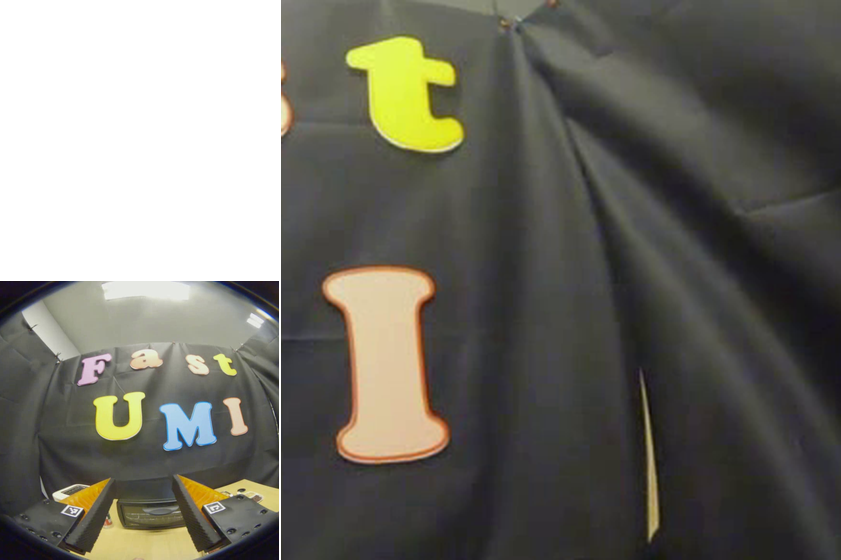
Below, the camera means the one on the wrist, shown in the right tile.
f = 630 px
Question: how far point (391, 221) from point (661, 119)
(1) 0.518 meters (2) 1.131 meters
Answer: (1)

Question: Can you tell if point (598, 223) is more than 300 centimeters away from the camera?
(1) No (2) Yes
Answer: (1)

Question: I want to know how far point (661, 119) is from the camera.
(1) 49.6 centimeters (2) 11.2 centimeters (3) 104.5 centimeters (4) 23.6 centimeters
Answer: (3)

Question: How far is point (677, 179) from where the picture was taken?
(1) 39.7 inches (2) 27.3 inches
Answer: (1)

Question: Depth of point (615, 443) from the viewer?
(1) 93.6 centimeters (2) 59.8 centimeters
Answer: (1)

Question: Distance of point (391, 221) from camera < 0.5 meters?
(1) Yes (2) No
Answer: (2)

